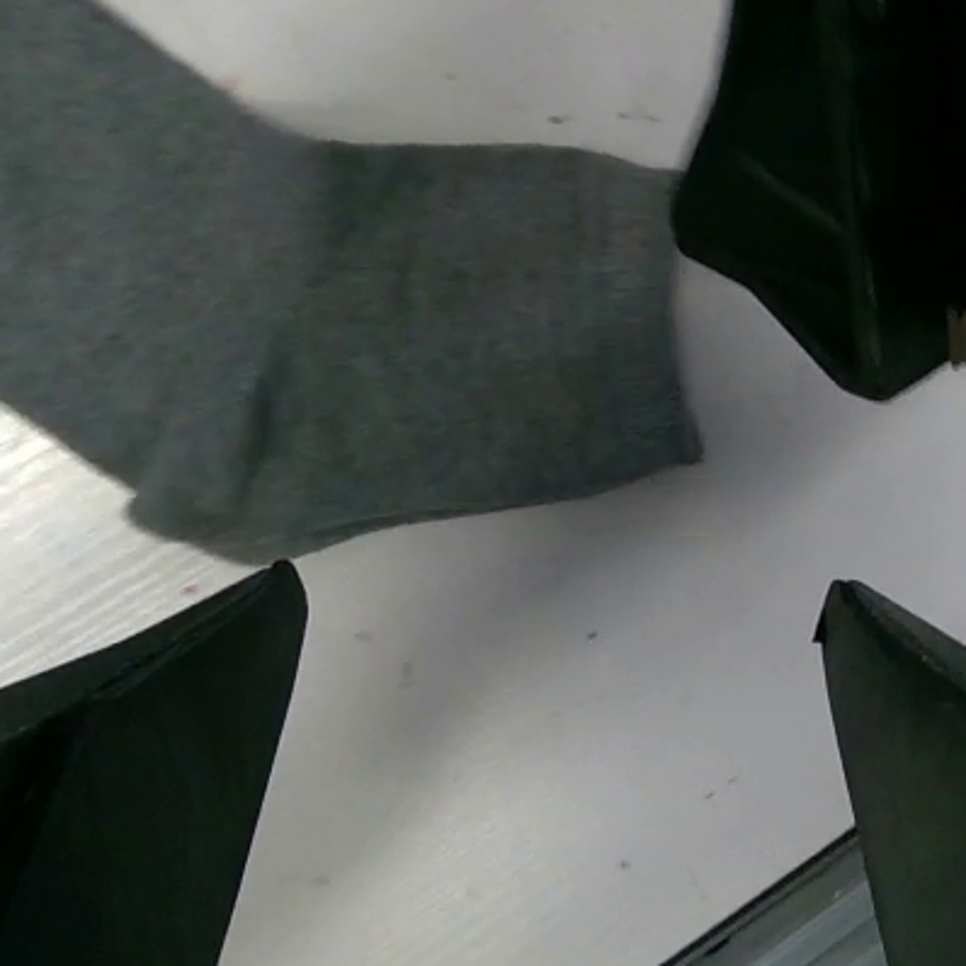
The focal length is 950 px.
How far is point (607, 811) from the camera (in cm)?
25.4
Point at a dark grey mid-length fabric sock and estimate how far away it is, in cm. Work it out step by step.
Pixel: (319, 343)
Endpoints: (136, 514), (279, 132)
Size in pixels = √((279 - 136)² + (514 - 132)²) = 408 px
Actual size ≈ 9.6 cm
Depth = focal length × actual size / size in pixels = 950 × 9.6 / 408 = 22.4 cm
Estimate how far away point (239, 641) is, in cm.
12.4
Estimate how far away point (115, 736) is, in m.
0.093
